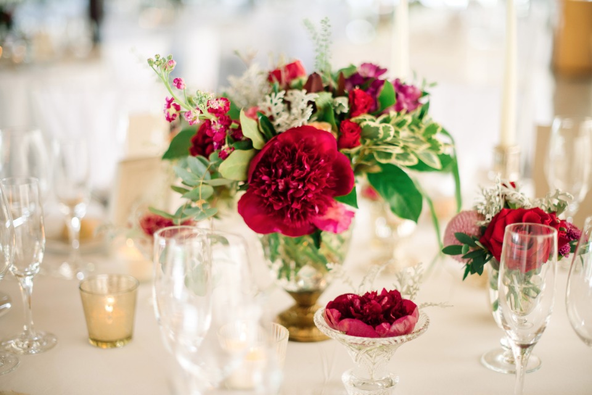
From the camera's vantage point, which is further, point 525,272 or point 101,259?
point 101,259

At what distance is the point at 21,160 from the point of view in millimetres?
1223

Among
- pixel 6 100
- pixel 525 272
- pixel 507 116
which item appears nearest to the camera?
pixel 525 272

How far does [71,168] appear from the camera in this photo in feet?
4.13

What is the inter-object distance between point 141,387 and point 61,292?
40 cm

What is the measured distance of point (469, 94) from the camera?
7.97ft

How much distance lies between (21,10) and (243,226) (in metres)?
5.39

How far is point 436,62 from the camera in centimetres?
488

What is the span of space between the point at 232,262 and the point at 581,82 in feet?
13.0

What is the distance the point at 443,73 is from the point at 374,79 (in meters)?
4.06

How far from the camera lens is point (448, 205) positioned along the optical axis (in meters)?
1.55

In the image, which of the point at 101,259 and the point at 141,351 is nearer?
the point at 141,351

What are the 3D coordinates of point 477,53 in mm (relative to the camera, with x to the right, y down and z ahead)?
(1376, -1091, 4797)

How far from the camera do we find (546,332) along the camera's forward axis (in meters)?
1.03

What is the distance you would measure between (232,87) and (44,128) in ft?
6.04

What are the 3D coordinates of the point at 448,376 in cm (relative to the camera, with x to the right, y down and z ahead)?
(21, 25, 88)

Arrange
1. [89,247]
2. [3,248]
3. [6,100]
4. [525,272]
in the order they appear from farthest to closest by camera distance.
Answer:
1. [6,100]
2. [89,247]
3. [3,248]
4. [525,272]

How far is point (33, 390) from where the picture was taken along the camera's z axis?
2.72 feet

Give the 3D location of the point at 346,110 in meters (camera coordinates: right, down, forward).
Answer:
(0.07, -0.13, 0.92)

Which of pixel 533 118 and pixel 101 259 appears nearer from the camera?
pixel 101 259

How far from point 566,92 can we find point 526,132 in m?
0.68

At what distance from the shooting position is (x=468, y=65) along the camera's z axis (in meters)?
4.86

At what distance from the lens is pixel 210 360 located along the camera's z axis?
66cm
